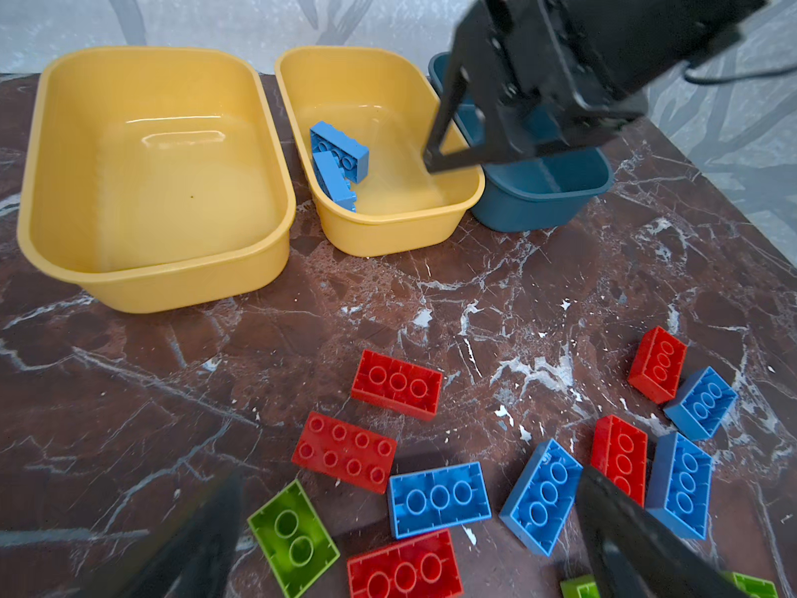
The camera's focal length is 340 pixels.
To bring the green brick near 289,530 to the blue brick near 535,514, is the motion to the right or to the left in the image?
right
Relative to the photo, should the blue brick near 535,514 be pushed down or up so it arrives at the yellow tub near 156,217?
up
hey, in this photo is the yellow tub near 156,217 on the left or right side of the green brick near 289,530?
left
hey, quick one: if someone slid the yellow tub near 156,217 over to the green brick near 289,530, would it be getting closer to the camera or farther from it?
closer
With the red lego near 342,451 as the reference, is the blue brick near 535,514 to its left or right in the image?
right
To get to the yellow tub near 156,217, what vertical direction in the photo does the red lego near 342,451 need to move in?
up
